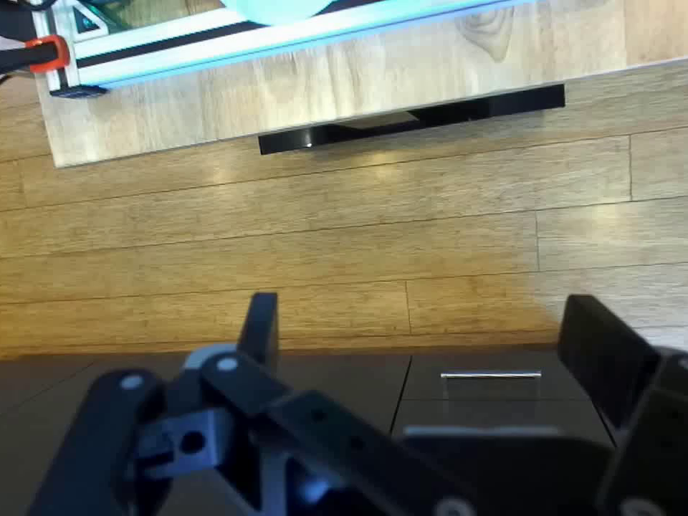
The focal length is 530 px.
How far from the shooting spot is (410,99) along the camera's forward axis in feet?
1.542

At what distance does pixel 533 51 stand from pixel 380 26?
130 millimetres

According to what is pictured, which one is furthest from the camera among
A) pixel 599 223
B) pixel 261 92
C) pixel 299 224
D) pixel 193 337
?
pixel 193 337

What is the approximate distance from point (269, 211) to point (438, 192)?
0.429 metres

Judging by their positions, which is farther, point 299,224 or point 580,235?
point 299,224

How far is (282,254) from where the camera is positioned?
1377 millimetres

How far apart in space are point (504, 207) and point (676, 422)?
3.902ft

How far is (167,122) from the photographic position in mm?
516

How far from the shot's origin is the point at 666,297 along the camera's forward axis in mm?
1196

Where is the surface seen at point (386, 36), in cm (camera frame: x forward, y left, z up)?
(46.2, -3.7, 19.4)

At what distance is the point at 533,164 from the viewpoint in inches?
47.22

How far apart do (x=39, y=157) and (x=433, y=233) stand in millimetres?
1150

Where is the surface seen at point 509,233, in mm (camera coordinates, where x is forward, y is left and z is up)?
(1240, -382, 57)

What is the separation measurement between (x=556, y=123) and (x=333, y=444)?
1.228 m

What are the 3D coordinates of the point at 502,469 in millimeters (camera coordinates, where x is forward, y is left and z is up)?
(89, -26, -35)

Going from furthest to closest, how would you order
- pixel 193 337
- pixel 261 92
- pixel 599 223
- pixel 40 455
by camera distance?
1. pixel 193 337
2. pixel 599 223
3. pixel 40 455
4. pixel 261 92

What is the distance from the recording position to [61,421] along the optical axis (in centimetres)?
110.0

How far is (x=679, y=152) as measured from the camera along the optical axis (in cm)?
113.4

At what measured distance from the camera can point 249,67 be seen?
1.599ft

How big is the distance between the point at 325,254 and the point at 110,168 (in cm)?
66.1

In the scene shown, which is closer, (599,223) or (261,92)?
(261,92)

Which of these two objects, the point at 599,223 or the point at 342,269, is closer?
the point at 599,223

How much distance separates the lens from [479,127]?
120.8 cm
